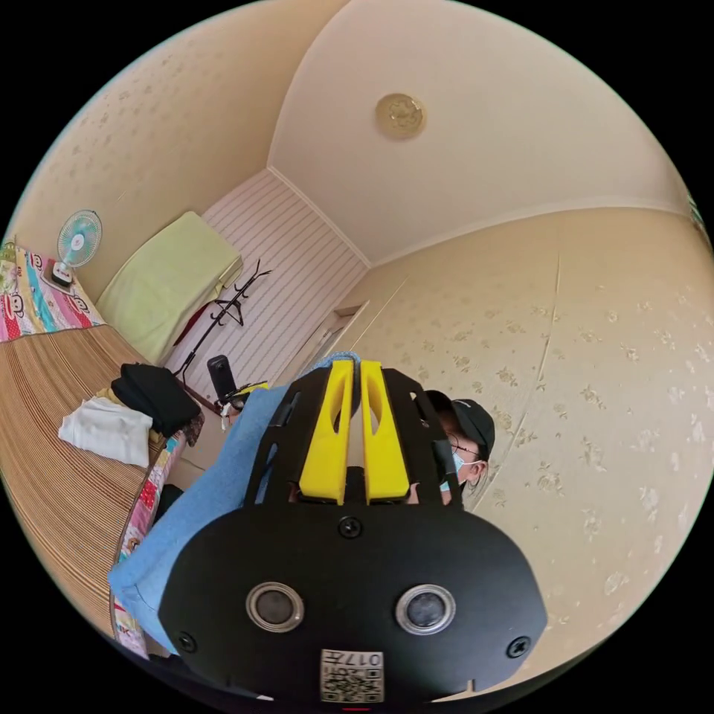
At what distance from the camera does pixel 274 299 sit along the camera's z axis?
9.438 feet

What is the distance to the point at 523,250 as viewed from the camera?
107.8 cm

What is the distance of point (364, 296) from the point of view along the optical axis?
273.3 centimetres

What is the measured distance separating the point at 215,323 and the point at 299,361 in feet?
4.512

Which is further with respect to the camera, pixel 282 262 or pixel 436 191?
pixel 282 262

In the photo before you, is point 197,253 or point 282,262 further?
point 282,262

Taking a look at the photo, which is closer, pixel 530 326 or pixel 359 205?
pixel 530 326

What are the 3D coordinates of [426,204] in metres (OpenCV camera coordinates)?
(0.740, -1.796, 1.885)

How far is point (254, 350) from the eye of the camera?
2.873m

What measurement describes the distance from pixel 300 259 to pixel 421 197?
1954mm

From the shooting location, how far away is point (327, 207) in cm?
277.3

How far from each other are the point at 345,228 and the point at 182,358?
3155 mm

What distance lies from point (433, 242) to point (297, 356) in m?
2.534

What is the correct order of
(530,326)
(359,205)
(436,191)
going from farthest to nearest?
(359,205), (436,191), (530,326)

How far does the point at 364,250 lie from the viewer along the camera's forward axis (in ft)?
10.571

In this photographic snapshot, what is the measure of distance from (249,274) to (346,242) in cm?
169.4

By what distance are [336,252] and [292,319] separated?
133.6 centimetres

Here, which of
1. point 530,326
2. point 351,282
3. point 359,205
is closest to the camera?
point 530,326

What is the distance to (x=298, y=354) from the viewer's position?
321.9 centimetres

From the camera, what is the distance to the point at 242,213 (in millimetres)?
2313

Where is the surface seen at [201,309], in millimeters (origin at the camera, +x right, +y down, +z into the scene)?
(-2110, -742, 2277)

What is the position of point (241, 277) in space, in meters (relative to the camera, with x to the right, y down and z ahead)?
(-1.686, -1.252, 2.552)

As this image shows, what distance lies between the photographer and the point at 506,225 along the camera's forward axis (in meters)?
1.389
